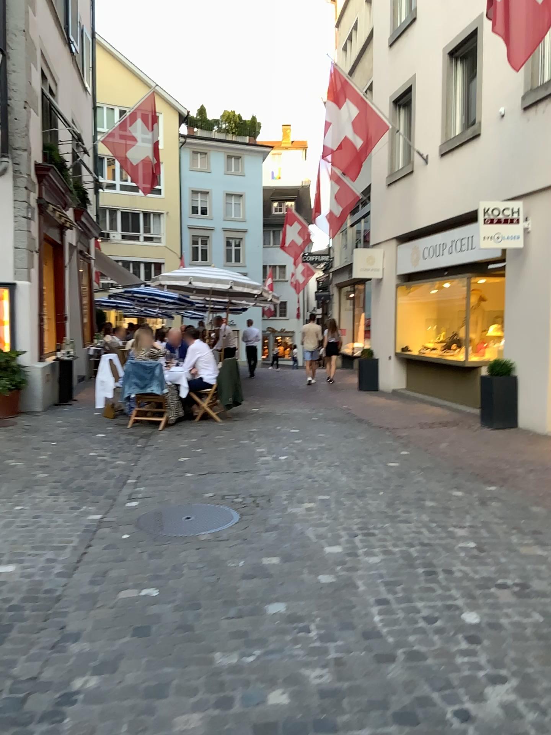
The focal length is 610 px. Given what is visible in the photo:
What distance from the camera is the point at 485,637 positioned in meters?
2.66

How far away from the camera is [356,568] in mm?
3398

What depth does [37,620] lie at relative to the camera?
2.82 metres

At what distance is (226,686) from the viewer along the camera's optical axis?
7.58ft

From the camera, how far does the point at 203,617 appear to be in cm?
284

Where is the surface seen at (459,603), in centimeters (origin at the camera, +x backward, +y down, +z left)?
(-300, 120, -91)

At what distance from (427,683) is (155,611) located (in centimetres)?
129

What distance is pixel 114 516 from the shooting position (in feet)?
13.9

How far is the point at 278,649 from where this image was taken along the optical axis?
101 inches

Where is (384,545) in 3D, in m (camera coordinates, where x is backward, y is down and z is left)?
(-3.76, 1.15, -0.68)

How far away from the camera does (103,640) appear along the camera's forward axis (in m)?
2.65

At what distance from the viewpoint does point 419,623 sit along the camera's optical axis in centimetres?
279

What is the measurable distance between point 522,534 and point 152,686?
9.01 ft

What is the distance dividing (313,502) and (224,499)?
68 cm

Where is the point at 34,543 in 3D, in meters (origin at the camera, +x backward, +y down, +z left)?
(-3.75, 1.13, 1.48)
